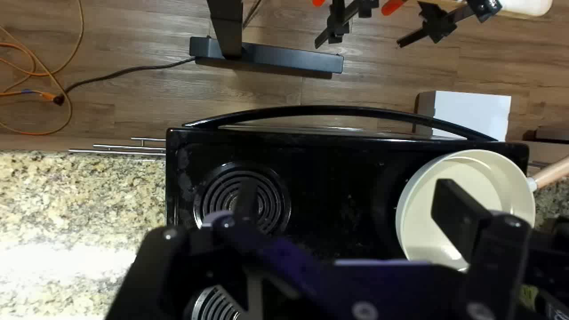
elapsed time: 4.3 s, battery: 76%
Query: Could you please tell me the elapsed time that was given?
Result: 4.3 s
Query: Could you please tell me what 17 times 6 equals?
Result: It equals 102.
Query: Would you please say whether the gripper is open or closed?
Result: The gripper is open.
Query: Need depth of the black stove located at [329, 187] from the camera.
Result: 66 centimeters.
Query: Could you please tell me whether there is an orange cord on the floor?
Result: Yes, there is an orange cord on the floor.
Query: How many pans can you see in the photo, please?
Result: There is one pan.
